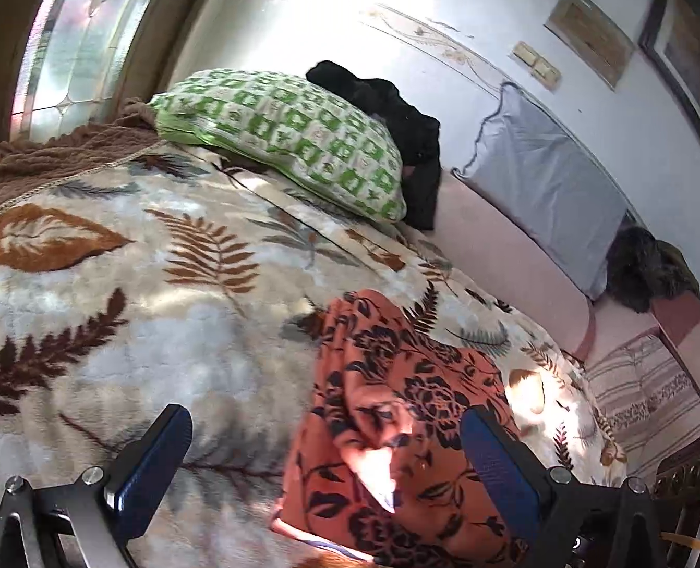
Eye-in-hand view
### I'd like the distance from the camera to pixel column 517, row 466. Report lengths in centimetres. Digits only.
6.9

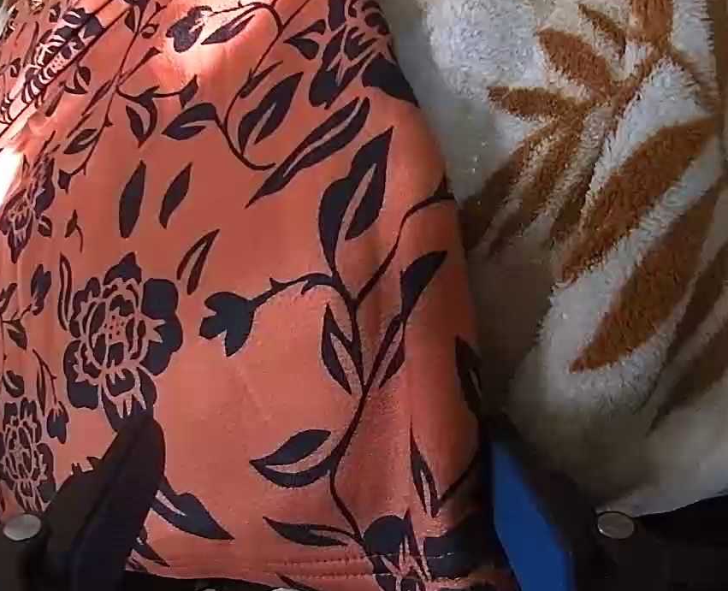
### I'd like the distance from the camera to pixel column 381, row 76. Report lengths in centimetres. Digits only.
13.8

